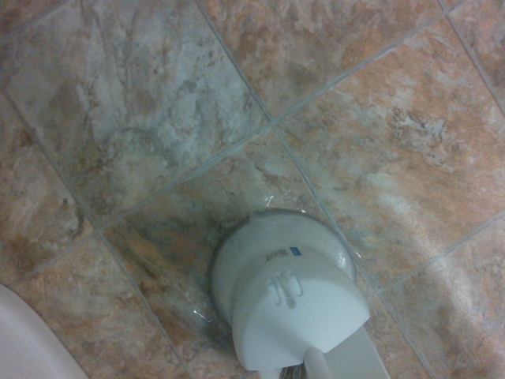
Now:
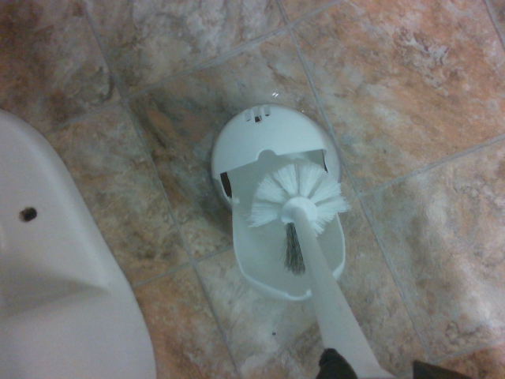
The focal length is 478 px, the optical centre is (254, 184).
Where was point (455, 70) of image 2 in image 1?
[456, 144]
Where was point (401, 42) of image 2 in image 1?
[395, 123]
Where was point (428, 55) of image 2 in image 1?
[426, 132]
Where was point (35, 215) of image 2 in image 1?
out of view
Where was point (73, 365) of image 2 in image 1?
out of view
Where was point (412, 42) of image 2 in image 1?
[407, 121]
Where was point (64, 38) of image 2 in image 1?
[14, 174]
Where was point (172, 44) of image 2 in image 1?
[144, 161]
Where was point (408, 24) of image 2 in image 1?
[400, 102]
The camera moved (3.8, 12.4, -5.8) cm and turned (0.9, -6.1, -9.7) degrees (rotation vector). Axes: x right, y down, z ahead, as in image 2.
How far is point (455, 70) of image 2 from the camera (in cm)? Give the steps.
Match in image 1: (456, 144)
Lens distortion: small
Corrected for the turn = (456, 144) rotated by (-0.9, 6.1, 9.7) degrees = (522, 190)
Parallax in y = 190 − 70 = 120 px
Pixels from centre = 190 − 184 = 6 px
Depth = (focal length × move down − pixels from centre × move ahead) / parallax = (478 × 12.4 − 6 × (-5.8)) / 120 = (5927.2 − (-34.8)) / 120 = 5962 / 120 = 49.7 cm
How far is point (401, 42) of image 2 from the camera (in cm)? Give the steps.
Match in image 1: (395, 123)
Lens distortion: small
Corrected for the turn = (395, 123) rotated by (-0.9, 6.1, 9.7) degrees = (460, 158)
Parallax in y = 158 − 42 = 116 px
Pixels from centre = 158 − 184 = -26 px
Depth = (focal length × move down − pixels from centre × move ahead) / parallax = (478 × 12.4 − (-26) × (-5.8)) / 116 = (5927.2 − 150.8) / 116 = 5776.4 / 116 = 49.8 cm
